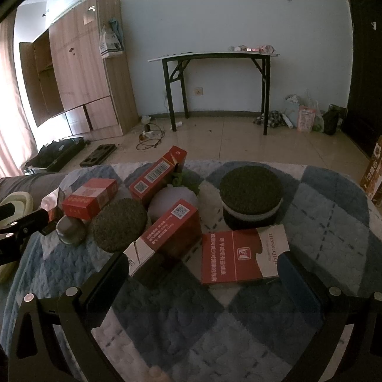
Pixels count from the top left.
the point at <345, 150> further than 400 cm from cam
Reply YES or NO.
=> NO
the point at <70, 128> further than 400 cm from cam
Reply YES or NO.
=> NO
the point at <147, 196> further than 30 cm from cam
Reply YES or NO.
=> NO
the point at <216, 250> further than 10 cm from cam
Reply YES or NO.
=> YES
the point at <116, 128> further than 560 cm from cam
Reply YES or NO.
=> NO
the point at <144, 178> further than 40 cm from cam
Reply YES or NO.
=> NO
